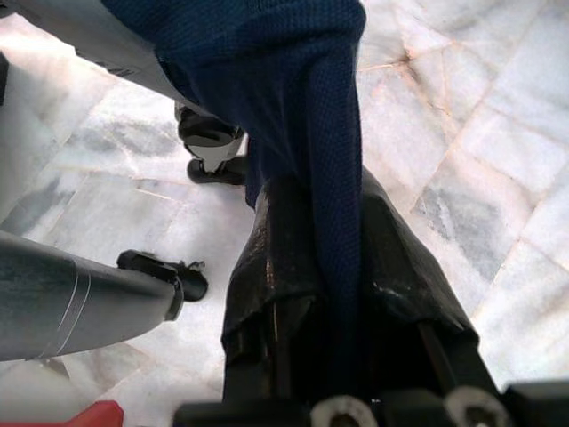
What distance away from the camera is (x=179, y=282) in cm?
47.1

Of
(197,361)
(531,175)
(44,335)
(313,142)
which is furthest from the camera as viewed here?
(531,175)

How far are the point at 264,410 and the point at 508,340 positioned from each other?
887 mm

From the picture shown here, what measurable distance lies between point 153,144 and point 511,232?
83.5cm

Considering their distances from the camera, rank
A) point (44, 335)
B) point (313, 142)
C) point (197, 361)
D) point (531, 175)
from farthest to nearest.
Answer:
point (531, 175) > point (197, 361) > point (44, 335) > point (313, 142)

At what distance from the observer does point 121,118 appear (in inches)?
32.62

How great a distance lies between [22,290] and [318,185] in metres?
0.267

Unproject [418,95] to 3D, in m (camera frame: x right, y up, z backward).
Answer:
(0.321, 0.273, -0.860)

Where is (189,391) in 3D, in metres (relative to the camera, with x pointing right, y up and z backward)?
(-0.189, -0.364, -0.709)

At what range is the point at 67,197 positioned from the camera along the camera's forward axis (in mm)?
790

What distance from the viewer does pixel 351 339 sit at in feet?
0.197

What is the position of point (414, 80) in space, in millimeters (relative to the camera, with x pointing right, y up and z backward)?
(316, 313, -868)

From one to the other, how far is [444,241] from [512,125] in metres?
0.335

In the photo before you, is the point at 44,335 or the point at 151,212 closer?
the point at 44,335

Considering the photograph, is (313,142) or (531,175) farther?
(531,175)

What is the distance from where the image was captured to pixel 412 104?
2.806ft

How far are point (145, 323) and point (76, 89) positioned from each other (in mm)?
710

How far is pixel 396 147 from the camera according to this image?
0.834m

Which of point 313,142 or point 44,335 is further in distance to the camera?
point 44,335

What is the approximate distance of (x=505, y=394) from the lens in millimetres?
65

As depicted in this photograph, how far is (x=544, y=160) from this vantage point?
0.837 metres

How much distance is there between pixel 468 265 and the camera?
31.02 inches

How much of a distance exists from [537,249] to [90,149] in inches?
40.84
